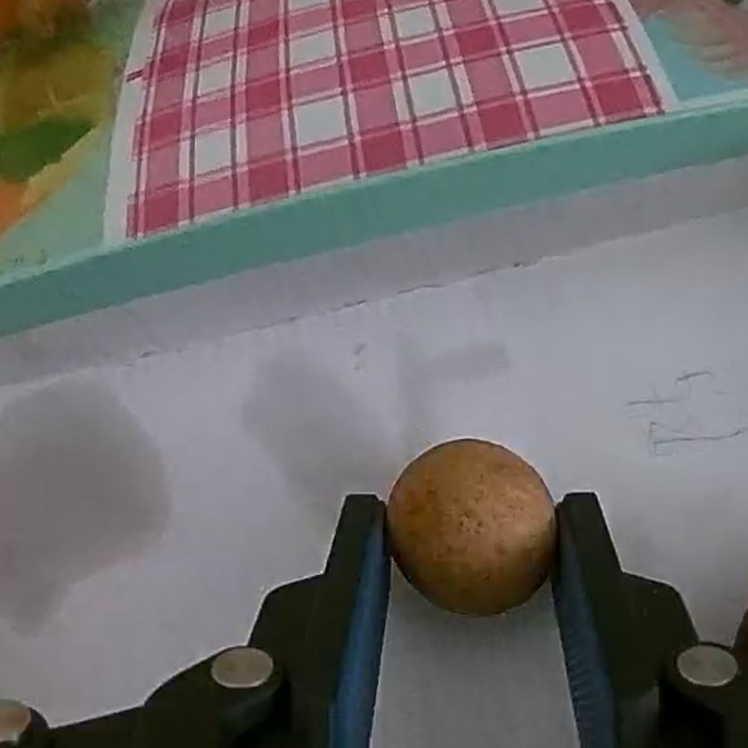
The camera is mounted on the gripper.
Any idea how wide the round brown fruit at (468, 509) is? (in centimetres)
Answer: Something like 2.5 centimetres.
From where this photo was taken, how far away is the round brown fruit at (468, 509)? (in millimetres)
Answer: 112 millimetres from the camera.
